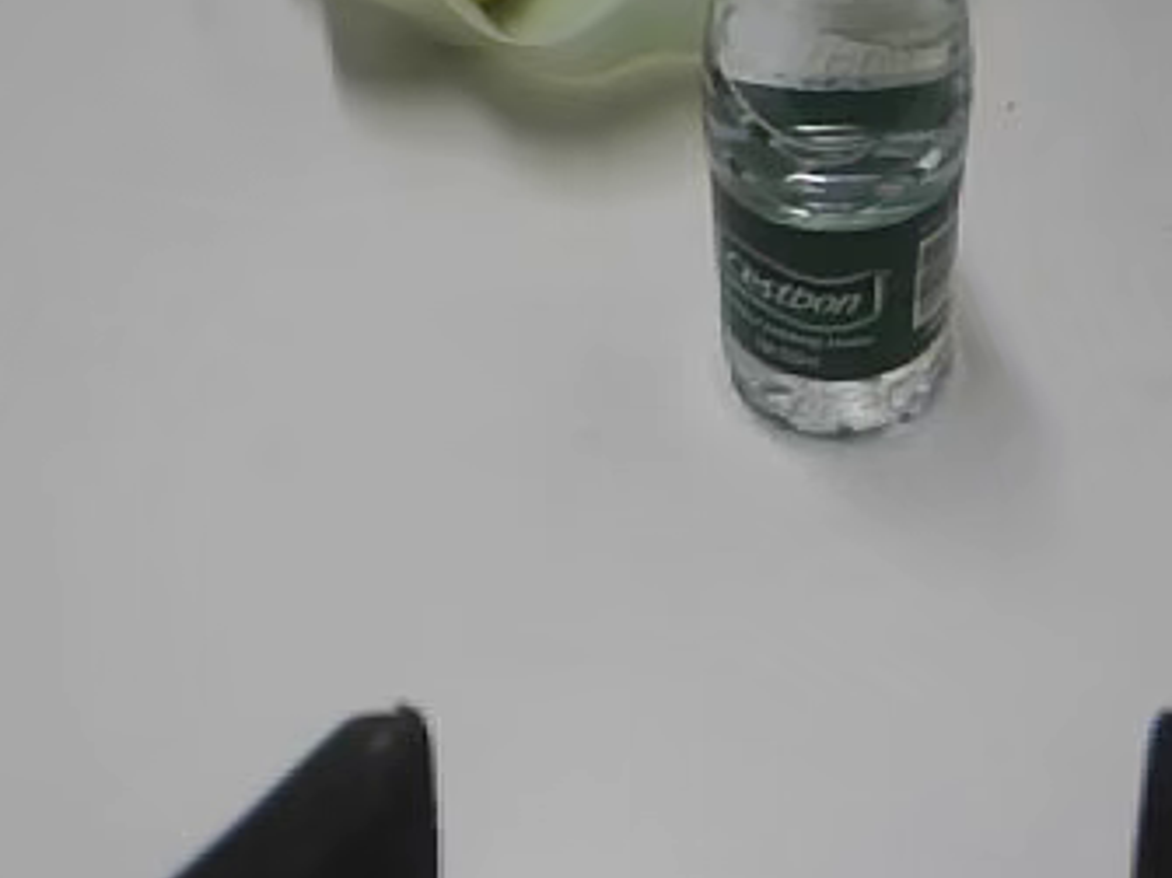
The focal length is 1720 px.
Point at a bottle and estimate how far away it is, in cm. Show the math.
Pixel: (837, 61)
Edge pixels: (704, 80), (970, 80)
Apparent size = 970 − 704 = 266 px
Real size ≈ 5.5 cm
Distance = focal length × real size ÷ apparent size = 1720 × 5.5 ÷ 266 = 35.6 cm
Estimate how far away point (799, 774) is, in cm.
37.5
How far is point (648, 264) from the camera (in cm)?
47.0
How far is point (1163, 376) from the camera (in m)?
0.438
